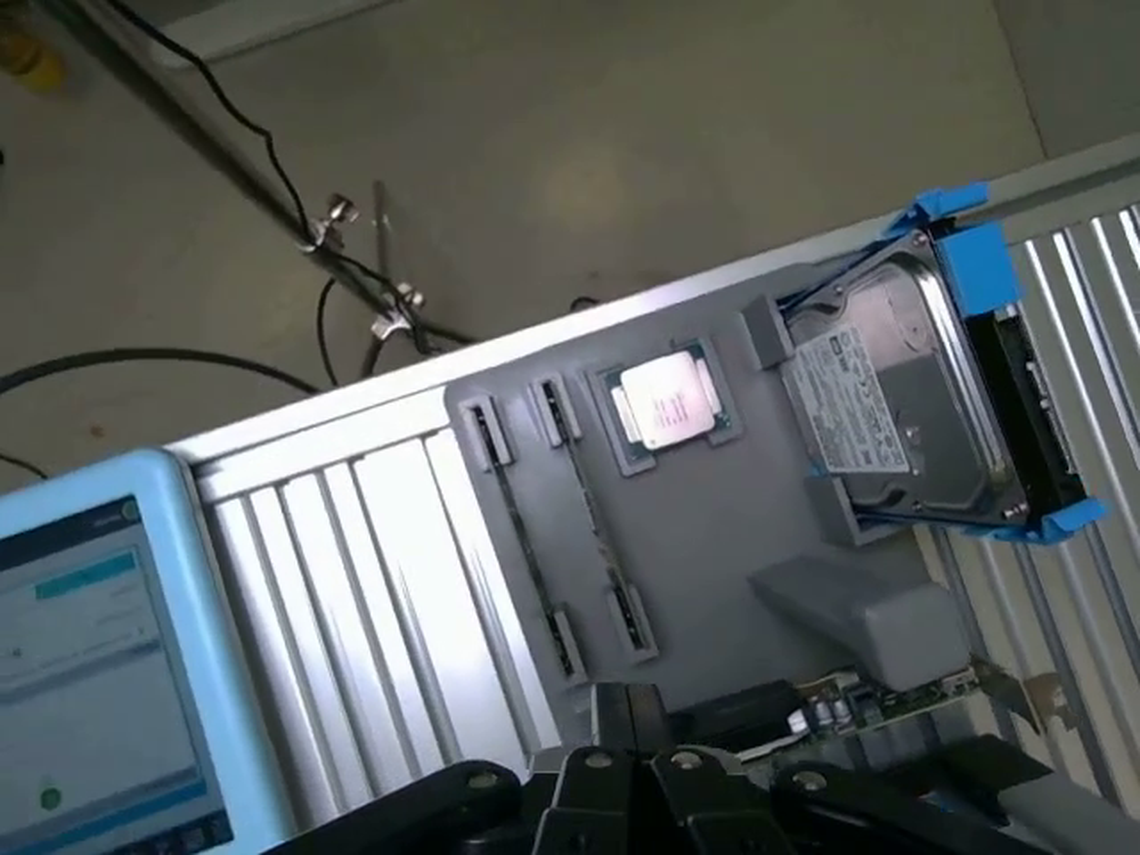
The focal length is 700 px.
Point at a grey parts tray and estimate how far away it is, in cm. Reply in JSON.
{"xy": [718, 508], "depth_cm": 35.8}
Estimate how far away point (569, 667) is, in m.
0.335
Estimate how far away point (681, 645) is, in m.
0.353
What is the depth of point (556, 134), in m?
1.269
